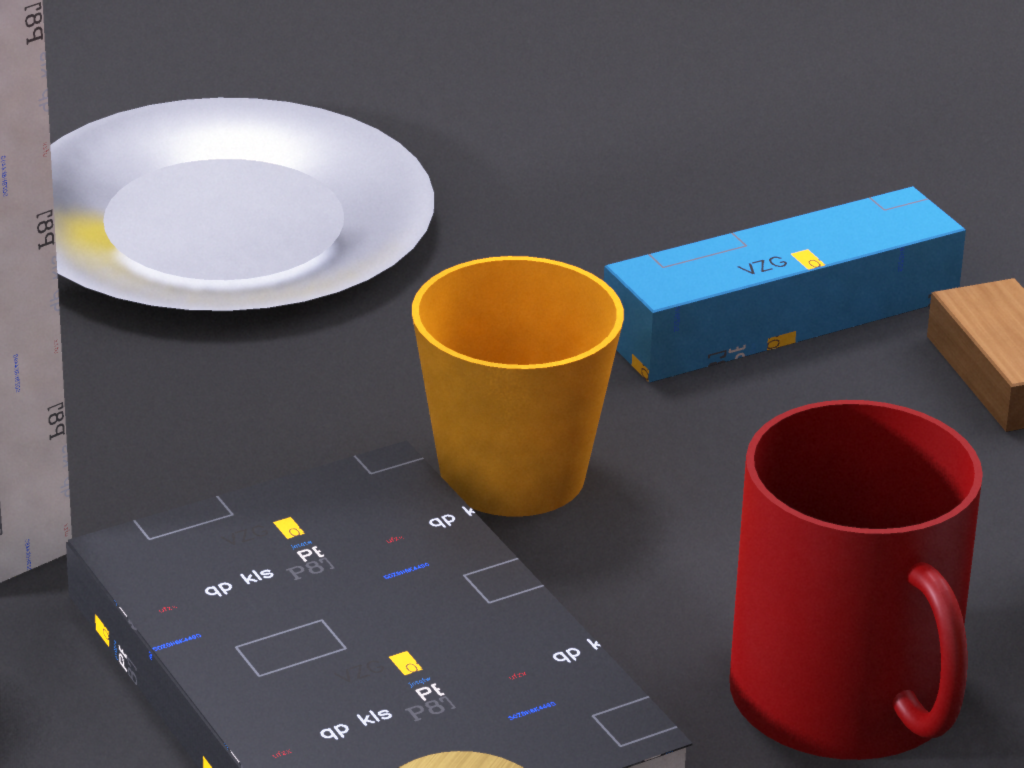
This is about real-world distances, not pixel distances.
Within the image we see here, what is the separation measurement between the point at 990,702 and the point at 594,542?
188mm

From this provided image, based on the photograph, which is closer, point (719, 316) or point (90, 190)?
point (719, 316)

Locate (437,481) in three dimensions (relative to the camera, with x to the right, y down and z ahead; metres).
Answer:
(-0.031, 0.041, 1.464)

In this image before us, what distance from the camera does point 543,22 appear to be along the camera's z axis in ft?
6.168

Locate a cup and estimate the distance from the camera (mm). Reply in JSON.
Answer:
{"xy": [515, 411], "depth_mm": 1452}

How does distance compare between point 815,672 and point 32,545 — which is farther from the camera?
point 32,545

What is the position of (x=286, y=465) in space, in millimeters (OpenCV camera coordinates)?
(-99, 36, 1521)

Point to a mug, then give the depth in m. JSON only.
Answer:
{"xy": [851, 597], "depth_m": 1.319}

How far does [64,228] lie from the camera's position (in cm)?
166.4

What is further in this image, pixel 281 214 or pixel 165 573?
pixel 281 214

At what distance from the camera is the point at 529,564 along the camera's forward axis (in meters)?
1.465

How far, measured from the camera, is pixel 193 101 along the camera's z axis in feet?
5.793

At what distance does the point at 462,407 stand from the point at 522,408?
27 millimetres

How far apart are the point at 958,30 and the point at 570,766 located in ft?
2.301

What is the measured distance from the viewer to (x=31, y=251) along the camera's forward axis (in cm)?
137.4

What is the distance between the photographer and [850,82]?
183.1cm

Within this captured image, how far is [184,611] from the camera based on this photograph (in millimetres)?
1384

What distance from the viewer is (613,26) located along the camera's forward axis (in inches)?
73.94

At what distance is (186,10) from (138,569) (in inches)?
21.66
